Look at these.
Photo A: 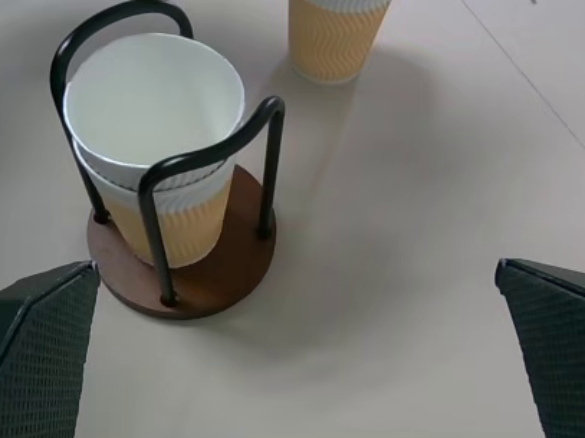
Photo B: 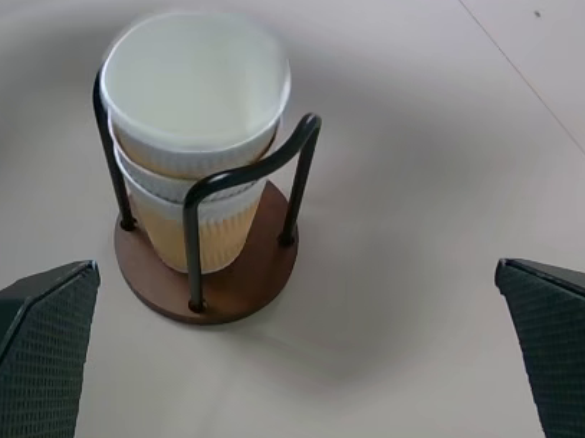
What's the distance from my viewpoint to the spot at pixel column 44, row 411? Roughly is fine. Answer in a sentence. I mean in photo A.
I'd say 3 inches.
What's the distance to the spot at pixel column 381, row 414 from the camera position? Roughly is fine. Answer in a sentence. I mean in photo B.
The camera is 12 inches from the spot at pixel column 381, row 414.
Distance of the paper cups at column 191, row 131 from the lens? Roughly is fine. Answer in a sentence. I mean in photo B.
It's roughly 8 inches from the lens.
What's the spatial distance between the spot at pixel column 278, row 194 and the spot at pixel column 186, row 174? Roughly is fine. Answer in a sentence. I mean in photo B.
That's roughly 6 inches.
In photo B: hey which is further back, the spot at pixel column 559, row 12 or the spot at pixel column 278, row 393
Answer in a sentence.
The spot at pixel column 559, row 12 sits farther back.
